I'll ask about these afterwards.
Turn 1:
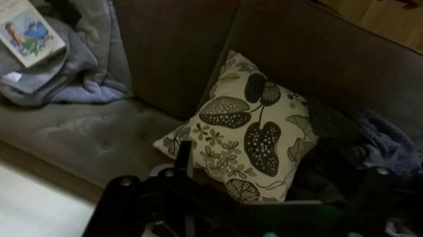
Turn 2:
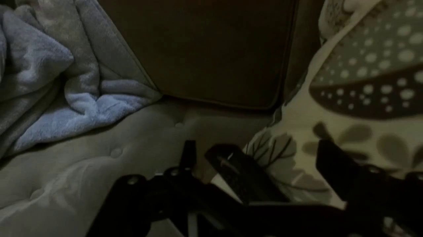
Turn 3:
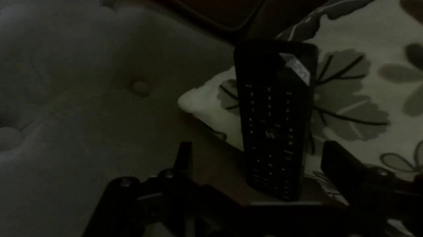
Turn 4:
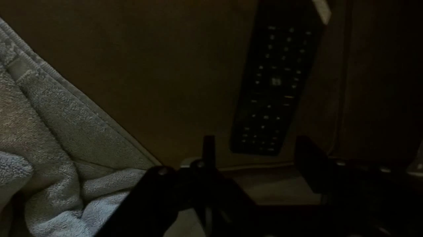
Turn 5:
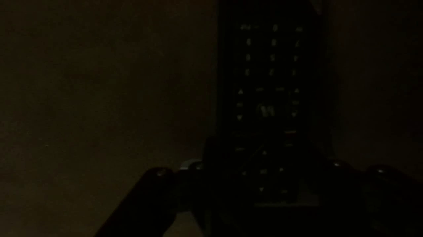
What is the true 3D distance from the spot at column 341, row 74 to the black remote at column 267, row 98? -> ~5.3 cm.
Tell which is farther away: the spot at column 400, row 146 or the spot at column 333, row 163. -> The spot at column 400, row 146.
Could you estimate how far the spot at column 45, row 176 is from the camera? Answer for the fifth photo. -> ~16.0 cm.
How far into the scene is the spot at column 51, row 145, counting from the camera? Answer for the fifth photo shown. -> ~15.0 cm.
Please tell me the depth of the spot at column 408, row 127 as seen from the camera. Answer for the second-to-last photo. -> ~30.1 cm.
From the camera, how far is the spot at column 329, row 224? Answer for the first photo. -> ~8.6 cm.
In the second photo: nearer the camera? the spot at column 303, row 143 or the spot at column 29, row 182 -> The spot at column 303, row 143.
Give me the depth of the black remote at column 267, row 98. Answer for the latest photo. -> ~13.4 cm.
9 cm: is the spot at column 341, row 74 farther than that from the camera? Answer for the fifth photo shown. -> Yes.
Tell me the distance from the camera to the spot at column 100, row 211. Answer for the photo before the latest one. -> ~31.4 cm.
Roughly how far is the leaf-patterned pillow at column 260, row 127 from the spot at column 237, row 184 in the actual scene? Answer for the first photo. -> ~17.5 cm.
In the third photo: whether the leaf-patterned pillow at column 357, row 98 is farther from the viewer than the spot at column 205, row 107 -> No.
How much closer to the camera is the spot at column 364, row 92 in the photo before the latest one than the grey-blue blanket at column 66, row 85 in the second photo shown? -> 18.0 cm.
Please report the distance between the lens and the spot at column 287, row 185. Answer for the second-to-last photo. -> ~32.8 cm.
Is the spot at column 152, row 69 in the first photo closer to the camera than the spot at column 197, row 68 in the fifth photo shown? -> No.
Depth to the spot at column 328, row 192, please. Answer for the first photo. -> ~67.3 cm.
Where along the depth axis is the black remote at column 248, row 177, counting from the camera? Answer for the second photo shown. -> ~23.3 cm.
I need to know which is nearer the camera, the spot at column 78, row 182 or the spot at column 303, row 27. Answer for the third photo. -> The spot at column 78, row 182.
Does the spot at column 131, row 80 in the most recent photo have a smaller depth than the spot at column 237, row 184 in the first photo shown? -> Yes.
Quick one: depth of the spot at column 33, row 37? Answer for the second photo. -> ~41.6 cm.
